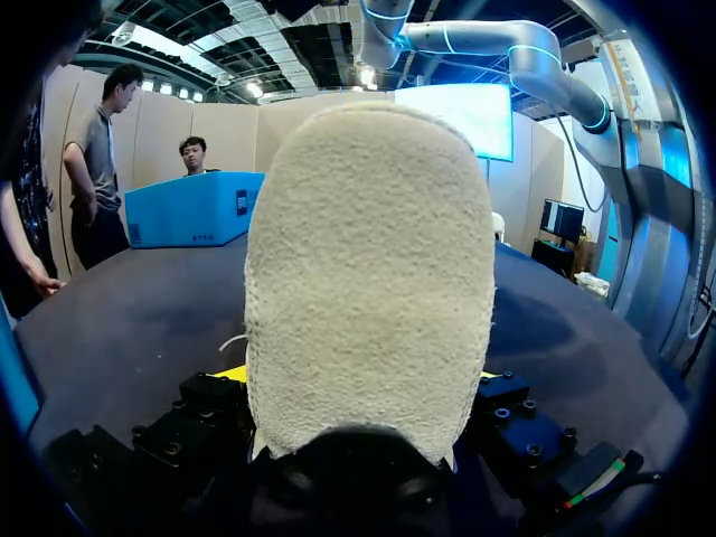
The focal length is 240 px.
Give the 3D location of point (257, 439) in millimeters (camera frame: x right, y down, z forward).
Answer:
(-35, 60, 65)

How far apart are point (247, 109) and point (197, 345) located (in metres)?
2.928

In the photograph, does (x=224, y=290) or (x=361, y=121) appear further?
(x=224, y=290)

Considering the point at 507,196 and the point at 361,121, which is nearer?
the point at 361,121

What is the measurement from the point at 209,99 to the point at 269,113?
280.6 centimetres

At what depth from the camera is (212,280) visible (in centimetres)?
25.5

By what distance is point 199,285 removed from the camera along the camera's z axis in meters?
0.237

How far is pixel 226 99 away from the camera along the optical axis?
3371mm

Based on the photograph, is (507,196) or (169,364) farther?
(507,196)

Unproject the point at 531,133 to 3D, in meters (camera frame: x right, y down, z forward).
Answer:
(1.879, -1.497, 1.649)

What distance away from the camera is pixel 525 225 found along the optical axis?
6.659 feet

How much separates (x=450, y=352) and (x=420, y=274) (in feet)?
0.065

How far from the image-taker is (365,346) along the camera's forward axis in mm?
49

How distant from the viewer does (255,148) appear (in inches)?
90.39

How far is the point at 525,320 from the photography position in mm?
194

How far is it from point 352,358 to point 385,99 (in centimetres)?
256.0

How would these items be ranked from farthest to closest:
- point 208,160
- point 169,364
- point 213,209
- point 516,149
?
1. point 208,160
2. point 516,149
3. point 213,209
4. point 169,364

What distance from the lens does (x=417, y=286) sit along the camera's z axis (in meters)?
0.049

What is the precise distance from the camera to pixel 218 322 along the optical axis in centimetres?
17.6

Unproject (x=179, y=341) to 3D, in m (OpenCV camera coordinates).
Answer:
(-0.139, 0.053, 0.143)

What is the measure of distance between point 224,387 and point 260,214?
0.056 metres

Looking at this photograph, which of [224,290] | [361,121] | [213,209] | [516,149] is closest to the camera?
[361,121]

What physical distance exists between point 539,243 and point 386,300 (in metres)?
2.616
